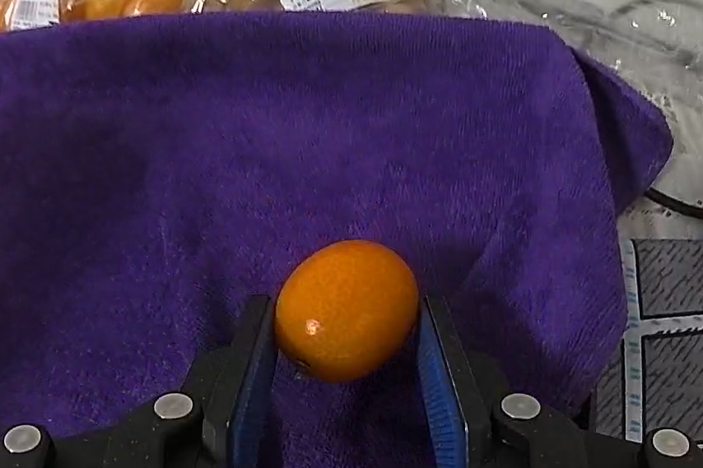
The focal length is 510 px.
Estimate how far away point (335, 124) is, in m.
0.182
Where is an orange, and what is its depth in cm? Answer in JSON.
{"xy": [347, 306], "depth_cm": 10.7}
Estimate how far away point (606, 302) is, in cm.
10.2
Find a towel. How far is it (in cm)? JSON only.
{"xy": [110, 183], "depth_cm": 18.2}
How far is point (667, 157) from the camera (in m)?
0.149
